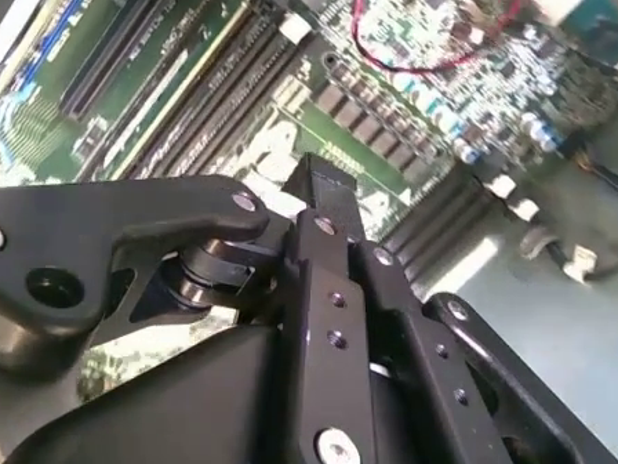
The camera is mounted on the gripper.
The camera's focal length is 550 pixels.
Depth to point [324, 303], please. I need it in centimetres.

About 9.0 cm from the camera.

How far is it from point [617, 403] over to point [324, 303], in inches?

It comes to 6.3 in.

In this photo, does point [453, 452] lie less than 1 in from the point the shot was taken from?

no

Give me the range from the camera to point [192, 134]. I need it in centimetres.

Roughly 20.0 cm.

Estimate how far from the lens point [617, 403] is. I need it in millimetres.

Roughly 198 mm from the viewpoint.

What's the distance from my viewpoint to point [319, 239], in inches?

It's roughly 4.4 in from the lens.

